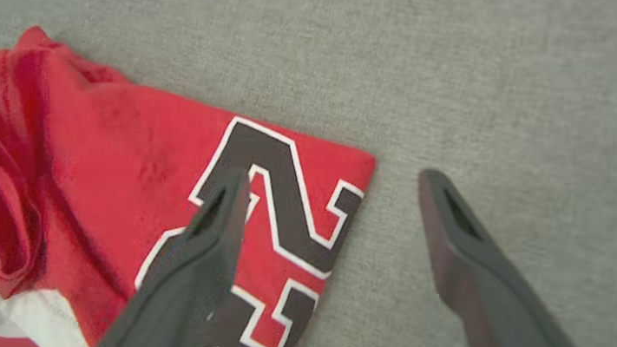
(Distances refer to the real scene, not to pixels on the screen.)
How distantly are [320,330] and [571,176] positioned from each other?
0.13 meters

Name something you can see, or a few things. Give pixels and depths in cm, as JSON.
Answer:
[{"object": "garment", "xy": [121, 180], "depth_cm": 19.8}]

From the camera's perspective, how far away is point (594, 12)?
19.0cm

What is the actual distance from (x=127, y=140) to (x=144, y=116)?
0.048 feet

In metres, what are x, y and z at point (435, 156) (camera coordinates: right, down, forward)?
(0.058, -0.008, 0.194)

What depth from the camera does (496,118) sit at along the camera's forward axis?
0.19 m

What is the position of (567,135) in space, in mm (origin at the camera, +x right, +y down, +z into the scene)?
(115, -17, 183)

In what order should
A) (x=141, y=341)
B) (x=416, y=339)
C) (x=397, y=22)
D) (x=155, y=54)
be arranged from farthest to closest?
(x=155, y=54) → (x=397, y=22) → (x=416, y=339) → (x=141, y=341)

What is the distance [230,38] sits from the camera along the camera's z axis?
0.23 meters

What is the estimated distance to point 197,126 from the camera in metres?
0.20

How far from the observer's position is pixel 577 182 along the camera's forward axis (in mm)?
179

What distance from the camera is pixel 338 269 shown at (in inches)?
7.80

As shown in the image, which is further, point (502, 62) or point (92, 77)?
point (92, 77)

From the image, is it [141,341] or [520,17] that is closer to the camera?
[141,341]

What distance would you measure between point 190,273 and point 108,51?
0.21 metres

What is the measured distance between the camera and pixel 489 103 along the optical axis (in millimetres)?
193

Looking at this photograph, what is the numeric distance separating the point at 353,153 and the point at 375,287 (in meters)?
0.06

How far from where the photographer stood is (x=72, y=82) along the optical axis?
21.0cm
